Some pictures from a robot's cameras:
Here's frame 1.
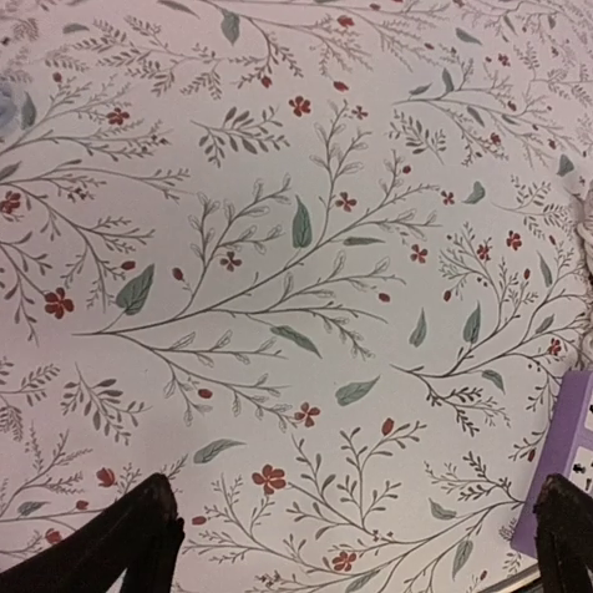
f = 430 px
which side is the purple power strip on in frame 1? right
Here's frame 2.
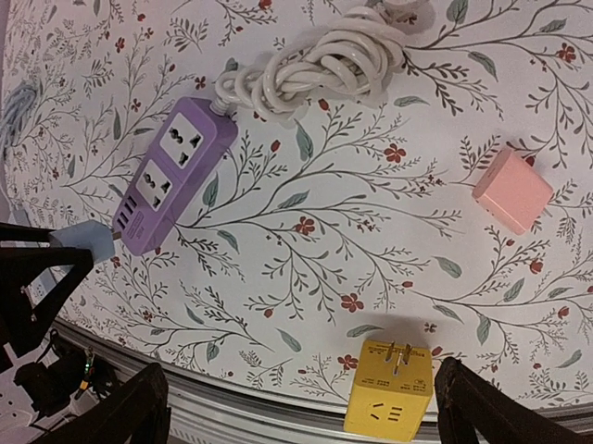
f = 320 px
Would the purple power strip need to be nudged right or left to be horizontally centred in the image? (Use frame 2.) right
